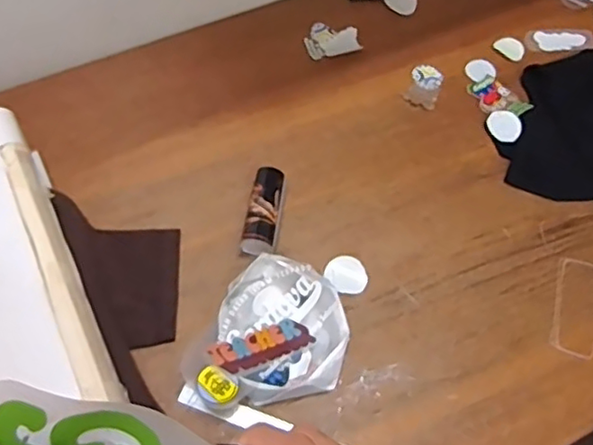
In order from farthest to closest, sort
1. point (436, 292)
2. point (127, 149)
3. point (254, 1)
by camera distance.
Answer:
point (254, 1), point (127, 149), point (436, 292)

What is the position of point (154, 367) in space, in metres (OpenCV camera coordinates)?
(-0.195, 0.200, 0.821)

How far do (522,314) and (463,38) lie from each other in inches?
21.61

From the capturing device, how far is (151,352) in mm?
830

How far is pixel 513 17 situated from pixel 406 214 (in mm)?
511

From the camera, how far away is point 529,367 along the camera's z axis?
0.85 m

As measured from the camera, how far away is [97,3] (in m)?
1.03

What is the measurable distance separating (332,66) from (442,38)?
224 mm

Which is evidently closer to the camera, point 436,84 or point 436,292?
point 436,292

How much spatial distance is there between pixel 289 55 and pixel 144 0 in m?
0.27

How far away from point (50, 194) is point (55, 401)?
550 mm

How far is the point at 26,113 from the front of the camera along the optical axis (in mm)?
1011

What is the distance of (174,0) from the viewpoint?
3.491 feet

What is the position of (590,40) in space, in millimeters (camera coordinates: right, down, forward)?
(555, -344, 1158)

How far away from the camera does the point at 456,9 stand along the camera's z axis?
1.19m

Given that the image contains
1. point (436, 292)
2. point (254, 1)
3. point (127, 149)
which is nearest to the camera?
point (436, 292)

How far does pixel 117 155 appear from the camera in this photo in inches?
38.90

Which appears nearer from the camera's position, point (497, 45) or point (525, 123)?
point (525, 123)

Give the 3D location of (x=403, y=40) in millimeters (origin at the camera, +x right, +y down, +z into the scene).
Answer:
(201, -343, 1141)

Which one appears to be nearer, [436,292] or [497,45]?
[436,292]

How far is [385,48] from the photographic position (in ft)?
3.70

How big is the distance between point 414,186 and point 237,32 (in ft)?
1.44

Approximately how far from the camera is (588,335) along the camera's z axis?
87.5 centimetres
